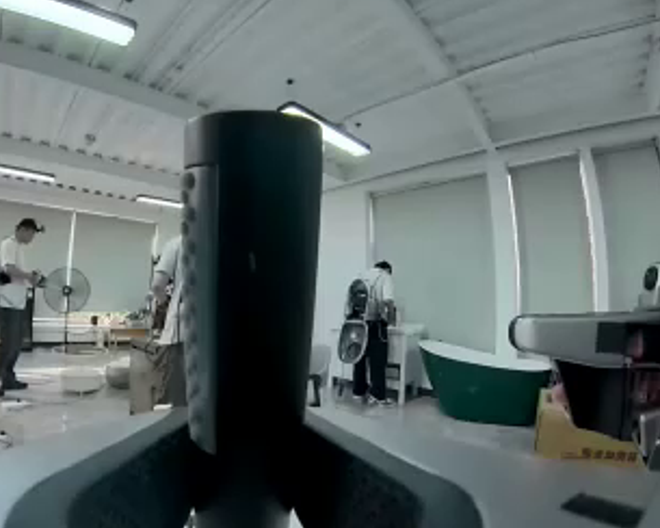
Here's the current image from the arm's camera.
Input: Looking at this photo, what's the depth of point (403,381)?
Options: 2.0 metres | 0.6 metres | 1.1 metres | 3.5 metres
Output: 3.5 metres
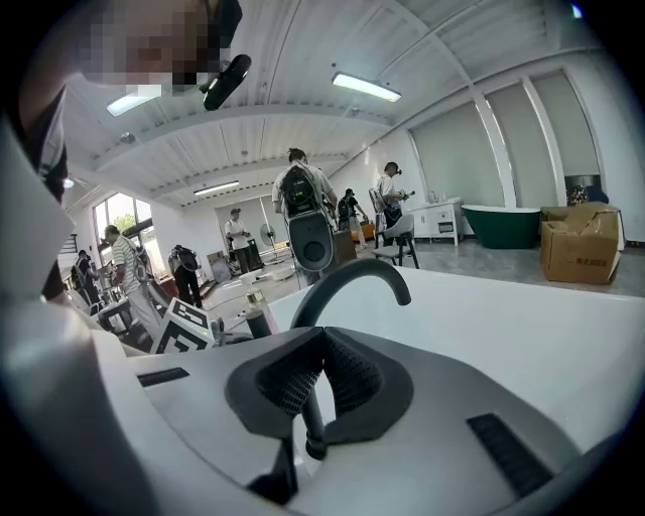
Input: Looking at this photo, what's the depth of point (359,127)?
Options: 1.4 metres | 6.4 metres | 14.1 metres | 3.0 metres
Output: 3.0 metres
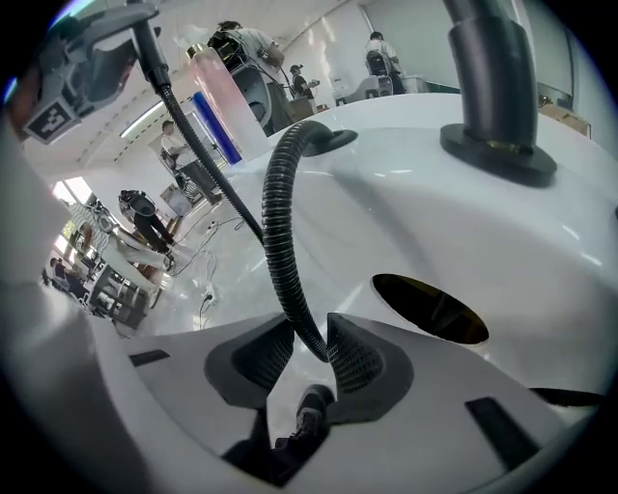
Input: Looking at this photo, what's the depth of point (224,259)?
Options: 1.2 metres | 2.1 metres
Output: 1.2 metres
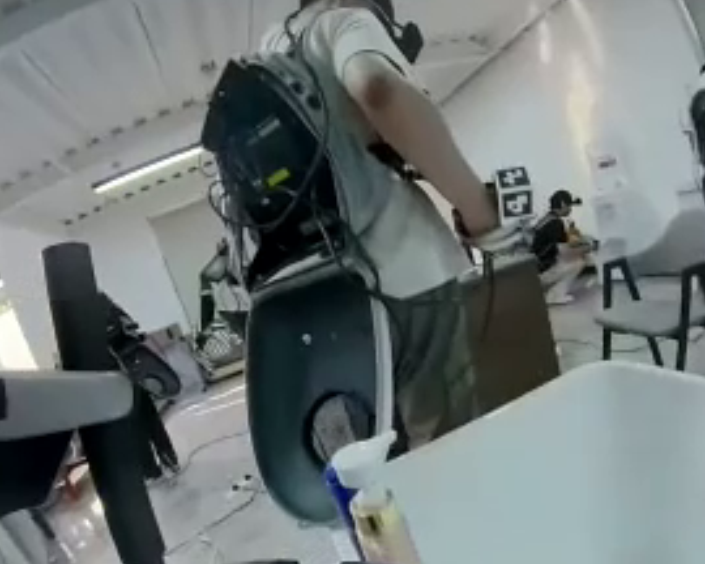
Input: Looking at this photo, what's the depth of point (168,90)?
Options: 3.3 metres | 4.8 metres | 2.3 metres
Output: 3.3 metres
